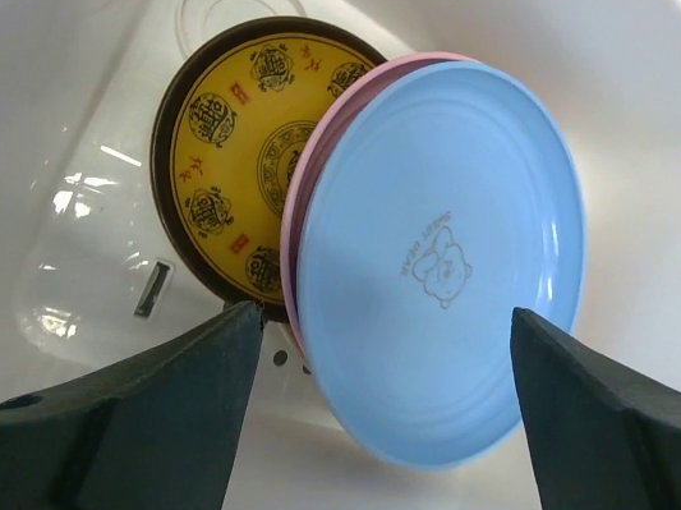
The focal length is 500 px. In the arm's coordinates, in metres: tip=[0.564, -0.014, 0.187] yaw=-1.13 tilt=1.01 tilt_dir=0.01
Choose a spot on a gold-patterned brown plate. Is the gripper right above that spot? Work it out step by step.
Gold-patterned brown plate: pixel (234, 139)
Where the gripper would land: (307, 301)
Error right in the picture ≈ -0.014 m
Error up in the picture ≈ 0.075 m
Picture right, in the arm's axes = (cos(yaw), sin(yaw)) = (cos(-1.13), sin(-1.13)) = (0.427, -0.904)
Picture up, in the arm's axes = (-sin(yaw), cos(yaw)) = (0.904, 0.427)
Move = error right · picture right + error up · picture up = -0.014 · (0.427, -0.904) + 0.075 · (0.904, 0.427) = (0.062, 0.045) m
Target = tip + move = (0.564, -0.014) + (0.062, 0.045) = (0.626, 0.031) m
Distance to move = √(0.062² + 0.045²) = 0.077 m
Lined up (within 0.02 m)? 0.077 ≥ 0.02, so no
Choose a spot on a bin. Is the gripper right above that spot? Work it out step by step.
Bin: pixel (638, 114)
Where the gripper would land: (307, 301)
Error right in the picture ≈ 0.206 m
Error up in the picture ≈ 0.108 m
Picture right, in the arm's axes = (cos(yaw), sin(yaw)) = (cos(-1.13), sin(-1.13)) = (0.427, -0.904)
Picture up, in the arm's axes = (-sin(yaw), cos(yaw)) = (0.904, 0.427)
Move = error right · picture right + error up · picture up = 0.206 · (0.427, -0.904) + 0.108 · (0.904, 0.427) = (0.186, -0.140) m
Target = tip + move = (0.564, -0.014) + (0.186, -0.140) = (0.750, -0.154) m
Distance to move = √(0.186² + (-0.140)²) = 0.233 m
Lined up (within 0.02 m)? 0.233 ≥ 0.02, so no
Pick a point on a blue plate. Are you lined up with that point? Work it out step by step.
Blue plate: pixel (441, 266)
Where the gripper would land: (307, 301)
Error right in the picture ≈ 0.078 m
Error up in the picture ≈ 0.014 m
Picture right, in the arm's axes = (cos(yaw), sin(yaw)) = (cos(-1.13), sin(-1.13)) = (0.427, -0.904)
Picture up, in the arm's axes = (-sin(yaw), cos(yaw)) = (0.904, 0.427)
Move = error right · picture right + error up · picture up = 0.078 · (0.427, -0.904) + 0.014 · (0.904, 0.427) = (0.046, -0.065) m
Target = tip + move = (0.564, -0.014) + (0.046, -0.065) = (0.610, -0.079) m
Distance to move = √(0.046² + (-0.065)²) = 0.080 m
Lined up (within 0.02 m)? 0.080 ≥ 0.02, so no
